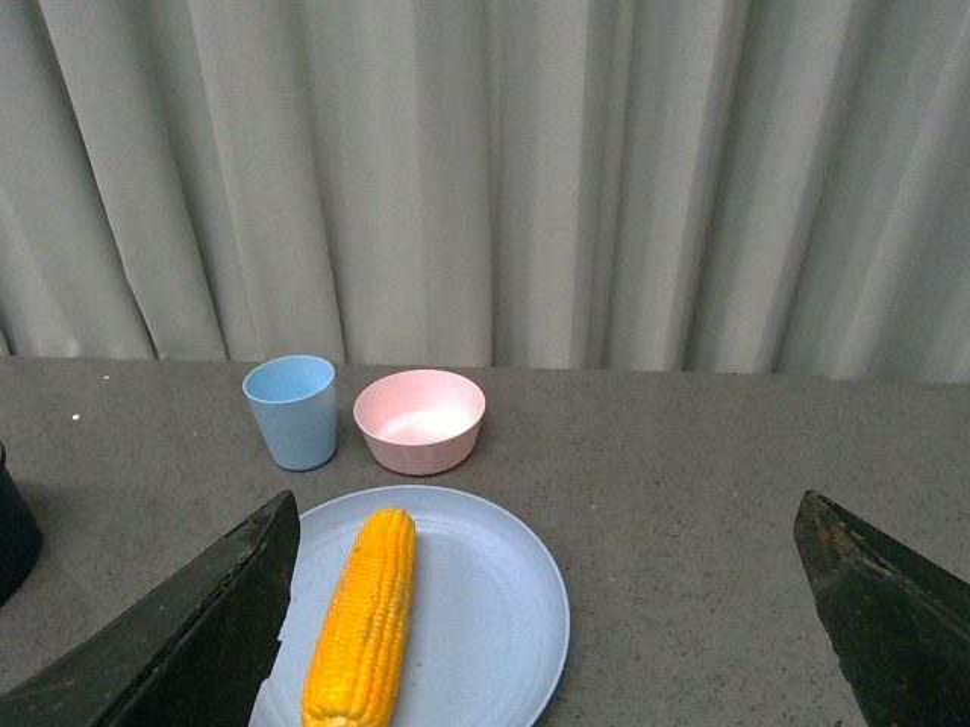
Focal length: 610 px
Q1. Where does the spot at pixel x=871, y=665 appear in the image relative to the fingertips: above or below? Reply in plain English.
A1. In the image, the spot at pixel x=871, y=665 is below the fingertips.

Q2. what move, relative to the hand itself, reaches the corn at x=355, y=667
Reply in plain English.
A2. 7.8 centimeters left, 23.0 centimeters down and 12.3 centimeters forward from the fingertips.

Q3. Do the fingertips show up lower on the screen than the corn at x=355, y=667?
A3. No.

